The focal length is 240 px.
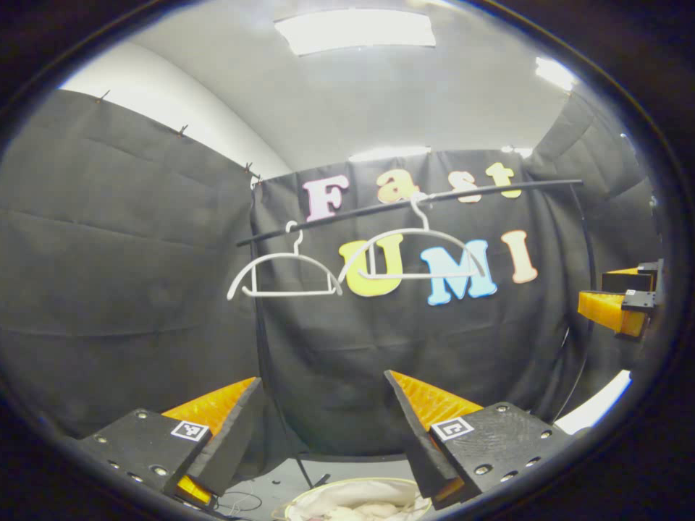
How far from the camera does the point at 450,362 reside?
2.616 ft

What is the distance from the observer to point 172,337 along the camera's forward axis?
0.668m

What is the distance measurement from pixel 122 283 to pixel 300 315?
2.722ft

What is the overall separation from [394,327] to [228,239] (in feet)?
3.207

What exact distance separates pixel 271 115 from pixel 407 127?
1.555 meters

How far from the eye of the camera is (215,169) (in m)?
1.120

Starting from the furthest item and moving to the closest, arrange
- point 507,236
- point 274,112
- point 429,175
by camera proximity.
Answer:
1. point 274,112
2. point 429,175
3. point 507,236

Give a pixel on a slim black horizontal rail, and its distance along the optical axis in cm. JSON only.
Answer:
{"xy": [407, 203], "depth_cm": 47.9}

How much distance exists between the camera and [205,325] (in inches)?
33.16

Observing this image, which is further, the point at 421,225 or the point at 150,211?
the point at 421,225

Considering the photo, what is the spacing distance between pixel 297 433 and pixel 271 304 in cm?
83.3

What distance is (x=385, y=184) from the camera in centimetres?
120.0

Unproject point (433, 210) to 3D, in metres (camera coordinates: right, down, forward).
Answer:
(0.428, -0.275, 1.067)

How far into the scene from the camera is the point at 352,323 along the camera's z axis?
1007mm

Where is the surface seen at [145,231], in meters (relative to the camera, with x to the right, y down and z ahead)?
(-0.784, -0.138, 0.648)

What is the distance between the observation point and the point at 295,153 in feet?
8.702

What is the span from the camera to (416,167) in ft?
3.841

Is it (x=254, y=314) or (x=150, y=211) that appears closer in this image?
(x=150, y=211)
